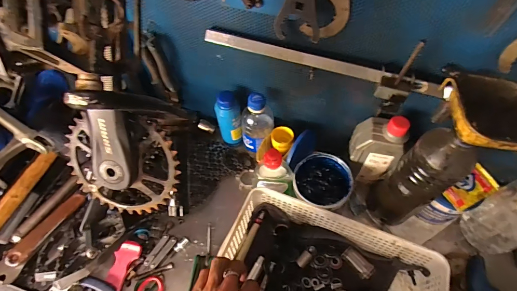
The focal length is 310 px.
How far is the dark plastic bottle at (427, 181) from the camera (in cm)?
49.4
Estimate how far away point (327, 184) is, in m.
0.526
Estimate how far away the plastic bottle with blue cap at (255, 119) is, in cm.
60.1
